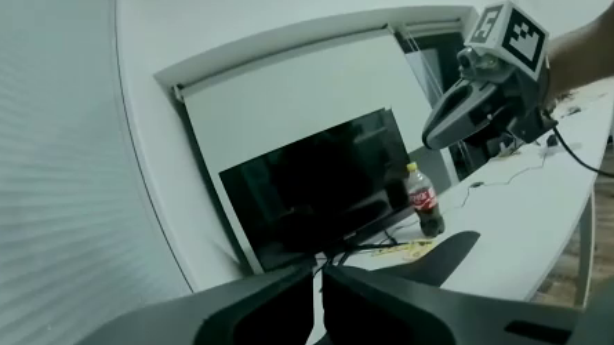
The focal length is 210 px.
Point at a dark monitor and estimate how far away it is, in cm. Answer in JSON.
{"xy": [329, 186], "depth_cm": 67.7}
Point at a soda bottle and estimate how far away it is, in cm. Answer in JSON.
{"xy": [421, 192], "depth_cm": 61.9}
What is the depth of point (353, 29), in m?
1.125
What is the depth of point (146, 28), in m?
0.737
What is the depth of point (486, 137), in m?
0.223
